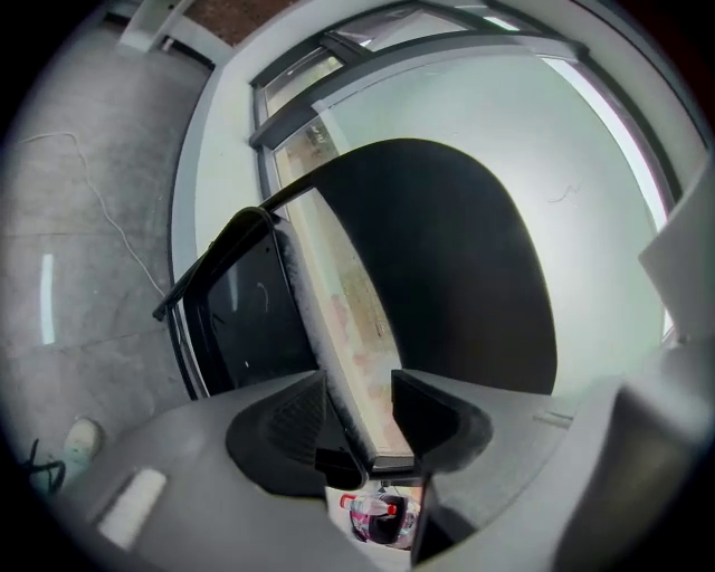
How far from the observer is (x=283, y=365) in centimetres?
20.9

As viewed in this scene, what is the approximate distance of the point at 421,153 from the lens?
153 millimetres

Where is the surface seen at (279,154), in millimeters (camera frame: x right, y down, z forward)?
(-400, -667, 675)

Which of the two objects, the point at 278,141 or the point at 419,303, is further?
the point at 278,141

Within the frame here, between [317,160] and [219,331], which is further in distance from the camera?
[317,160]

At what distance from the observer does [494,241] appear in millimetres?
146

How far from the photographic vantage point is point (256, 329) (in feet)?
0.75

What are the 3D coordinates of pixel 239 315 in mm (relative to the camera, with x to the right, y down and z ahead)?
(-203, 49, 249)

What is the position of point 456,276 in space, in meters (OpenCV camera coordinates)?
(0.100, -0.010, 0.159)

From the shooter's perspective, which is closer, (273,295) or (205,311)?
(273,295)

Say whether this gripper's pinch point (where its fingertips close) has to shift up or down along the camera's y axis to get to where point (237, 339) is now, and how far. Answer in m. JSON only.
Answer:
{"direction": "down", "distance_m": 0.041}

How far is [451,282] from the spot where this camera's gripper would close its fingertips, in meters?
0.12

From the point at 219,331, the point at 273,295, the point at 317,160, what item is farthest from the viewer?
the point at 317,160

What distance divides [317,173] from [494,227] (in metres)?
0.21

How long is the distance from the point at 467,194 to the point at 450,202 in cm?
2.1

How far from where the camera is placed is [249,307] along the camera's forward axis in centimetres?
23.4

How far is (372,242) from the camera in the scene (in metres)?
0.18

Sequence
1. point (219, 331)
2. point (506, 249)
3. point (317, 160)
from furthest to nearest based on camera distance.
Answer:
point (317, 160) → point (219, 331) → point (506, 249)

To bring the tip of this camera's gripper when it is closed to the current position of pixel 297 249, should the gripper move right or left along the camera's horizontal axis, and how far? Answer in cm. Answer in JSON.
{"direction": "left", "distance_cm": 7.9}

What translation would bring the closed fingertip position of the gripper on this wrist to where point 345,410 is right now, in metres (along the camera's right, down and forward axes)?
(-0.021, 0.065, 0.029)

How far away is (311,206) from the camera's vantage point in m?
0.63

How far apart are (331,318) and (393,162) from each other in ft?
1.86

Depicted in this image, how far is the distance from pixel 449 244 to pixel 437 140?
0.53 meters

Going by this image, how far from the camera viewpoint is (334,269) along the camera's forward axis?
2.011 ft

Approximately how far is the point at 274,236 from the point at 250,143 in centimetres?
87.7

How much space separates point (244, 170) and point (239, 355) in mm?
715

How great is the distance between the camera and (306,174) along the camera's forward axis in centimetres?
19.4
